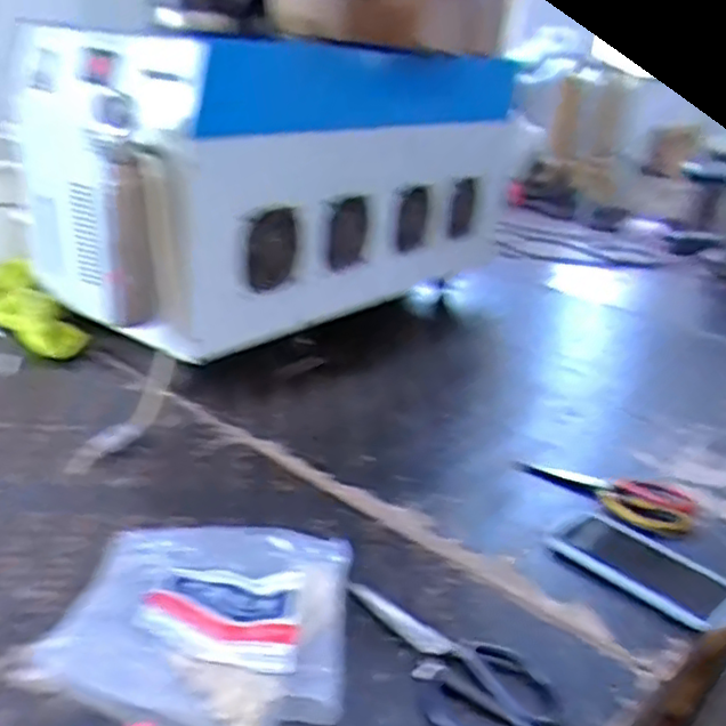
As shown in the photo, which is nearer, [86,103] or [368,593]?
[368,593]

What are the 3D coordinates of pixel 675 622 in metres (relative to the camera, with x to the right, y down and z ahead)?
(0.269, 0.223, 0.647)

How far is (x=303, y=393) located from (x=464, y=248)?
0.65 m

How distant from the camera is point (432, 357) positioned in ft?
4.30

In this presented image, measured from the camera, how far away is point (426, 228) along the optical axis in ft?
4.26

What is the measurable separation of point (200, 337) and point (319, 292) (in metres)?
0.19

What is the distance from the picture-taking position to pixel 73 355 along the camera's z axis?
40.99 inches

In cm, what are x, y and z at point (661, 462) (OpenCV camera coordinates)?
(36.2, 12.1, 91.7)

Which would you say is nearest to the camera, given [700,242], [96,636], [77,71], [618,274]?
[96,636]

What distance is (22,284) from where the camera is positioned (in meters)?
1.16

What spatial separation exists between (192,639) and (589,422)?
2.136 feet

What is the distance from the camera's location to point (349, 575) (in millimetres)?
663

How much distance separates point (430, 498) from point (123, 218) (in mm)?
482

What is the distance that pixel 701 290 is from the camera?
1632 millimetres

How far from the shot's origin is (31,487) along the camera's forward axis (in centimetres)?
75.2

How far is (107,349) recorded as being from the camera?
1.04m

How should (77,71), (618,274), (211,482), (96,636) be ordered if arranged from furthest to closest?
1. (618,274)
2. (77,71)
3. (211,482)
4. (96,636)

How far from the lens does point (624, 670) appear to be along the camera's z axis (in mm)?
581

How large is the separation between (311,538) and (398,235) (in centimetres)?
67.7

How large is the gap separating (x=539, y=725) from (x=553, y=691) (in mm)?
40

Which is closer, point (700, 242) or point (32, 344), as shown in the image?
point (32, 344)

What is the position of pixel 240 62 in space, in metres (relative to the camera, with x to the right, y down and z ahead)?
(-0.180, -0.441, 1.126)

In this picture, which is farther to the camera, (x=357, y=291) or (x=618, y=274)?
(x=618, y=274)
